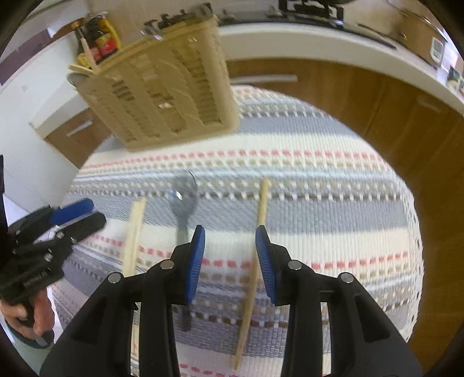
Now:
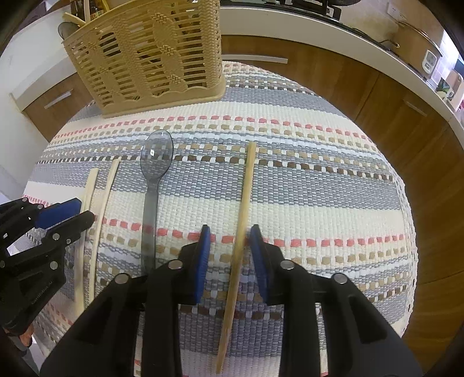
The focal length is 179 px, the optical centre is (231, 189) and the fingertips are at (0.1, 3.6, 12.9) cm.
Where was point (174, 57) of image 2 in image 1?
[186, 100]
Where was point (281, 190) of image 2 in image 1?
[291, 221]
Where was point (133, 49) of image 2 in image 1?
[147, 95]
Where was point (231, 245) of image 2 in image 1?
[248, 270]
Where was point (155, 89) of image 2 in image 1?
[173, 127]
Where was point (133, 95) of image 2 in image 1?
[153, 134]
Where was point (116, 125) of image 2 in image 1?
[142, 160]
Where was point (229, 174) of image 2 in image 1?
[246, 209]
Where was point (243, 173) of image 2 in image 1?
[258, 207]
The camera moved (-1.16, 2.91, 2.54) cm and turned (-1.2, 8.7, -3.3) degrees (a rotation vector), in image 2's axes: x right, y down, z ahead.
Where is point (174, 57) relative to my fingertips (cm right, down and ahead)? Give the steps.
Same point in image 1: (186, 100)
Lens distortion: too large to triangulate
Depth by eye ≈ 13.9 cm
Right of the camera ≈ -5.8 cm
Down from the camera ≈ -13.4 cm
From the fingertips = (right, down, depth) - fingertips = (-5.8, -13.4, 13.9) - (0.1, 3.6, 12.9) = (-5.9, -17.0, 1.0) cm
Between the fingers? no
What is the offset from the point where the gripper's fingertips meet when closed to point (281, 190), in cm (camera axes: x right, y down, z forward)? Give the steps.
Same point in image 1: (291, 221)
Lens distortion: small
Corrected for the turn = (291, 221) rotated by (1.2, -8.7, 3.3) degrees = (260, 219)
Shift in y = 219 - 190 = 29 px
Pixels from centre = 219 - 189 = 30 px
Depth = (focal length * move down - pixels from centre * move ahead) / shift = (179 * 2.91 - 30 * 2.54) / 29 = (520.89 - 76.2) / 29 = 444.69 / 29 = 15.3 cm
Right of the camera = (x - centre x) * depth / focal length = (281 - 231) * 15.3 / 179 = 4.3 cm
Down from the camera = (y - centre y) * depth / focal length = (190 - 189) * 15.3 / 179 = 0.1 cm
From the fingertips = (right, down, depth) - fingertips = (4.3, 0.1, 15.3) - (0.1, 3.6, 12.9) = (4.2, -3.5, 2.4) cm
Between the fingers? no
